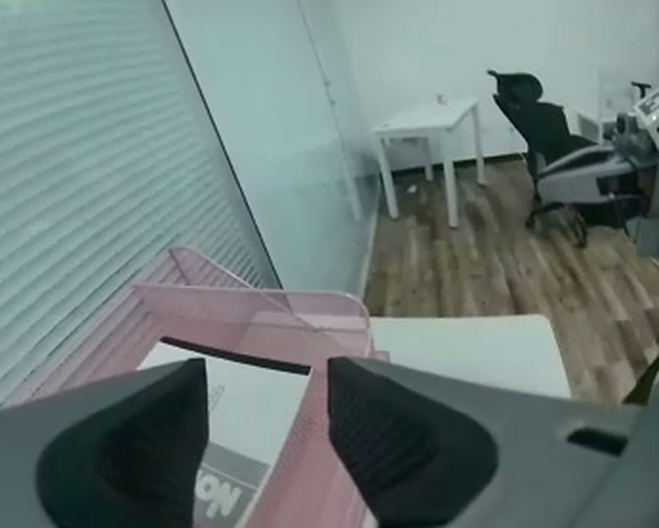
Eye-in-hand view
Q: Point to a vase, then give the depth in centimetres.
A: I don't see the vase anywhere in the frame.
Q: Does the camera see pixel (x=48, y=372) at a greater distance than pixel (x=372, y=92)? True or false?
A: False.
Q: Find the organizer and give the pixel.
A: (x=320, y=315)
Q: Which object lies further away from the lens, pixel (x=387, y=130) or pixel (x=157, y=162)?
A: Pixel (x=387, y=130), by depth.
